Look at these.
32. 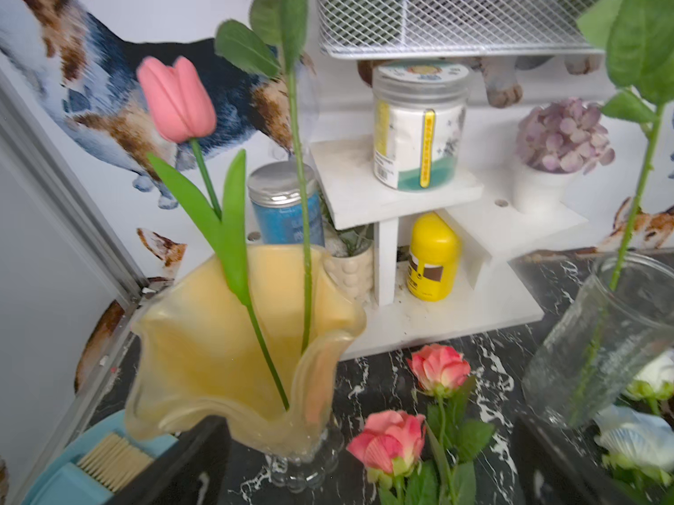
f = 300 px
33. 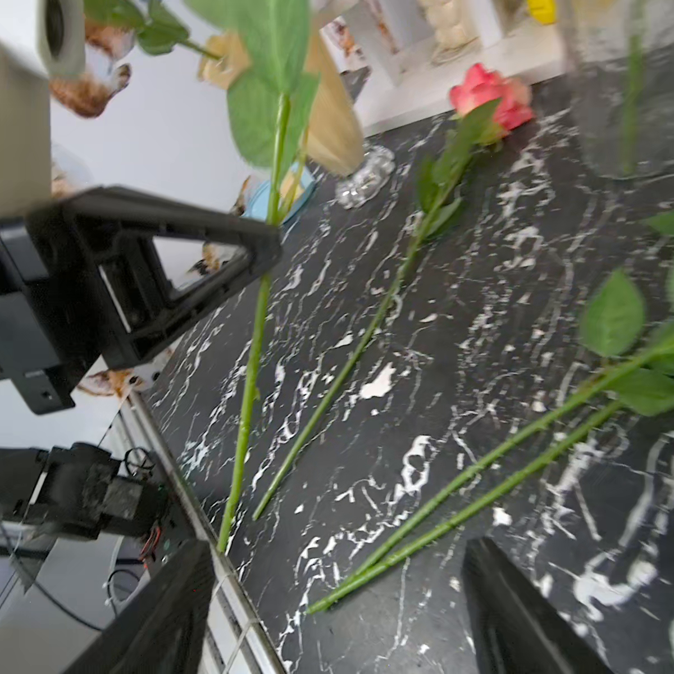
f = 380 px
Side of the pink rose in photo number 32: right.
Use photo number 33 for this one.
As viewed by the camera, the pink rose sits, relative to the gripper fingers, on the right.
